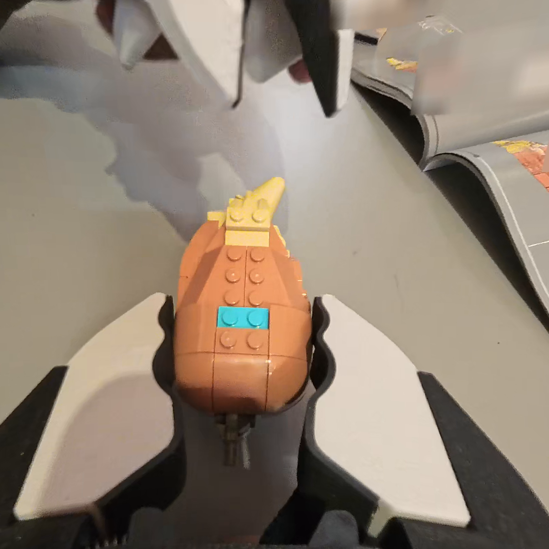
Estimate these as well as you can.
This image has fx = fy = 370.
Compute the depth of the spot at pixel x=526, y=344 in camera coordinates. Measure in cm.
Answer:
Roughly 19.8cm from the viewpoint.
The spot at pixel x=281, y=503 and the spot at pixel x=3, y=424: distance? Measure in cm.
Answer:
That's roughly 11.3cm.
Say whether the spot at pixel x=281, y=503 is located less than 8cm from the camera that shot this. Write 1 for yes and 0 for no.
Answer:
0
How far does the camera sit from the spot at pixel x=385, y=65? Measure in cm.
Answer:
The spot at pixel x=385, y=65 sits about 32.2cm away.
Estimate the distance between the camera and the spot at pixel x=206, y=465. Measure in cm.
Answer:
I'd say 14.5cm.
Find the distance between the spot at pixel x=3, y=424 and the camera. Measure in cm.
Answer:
It's 6.7cm away.
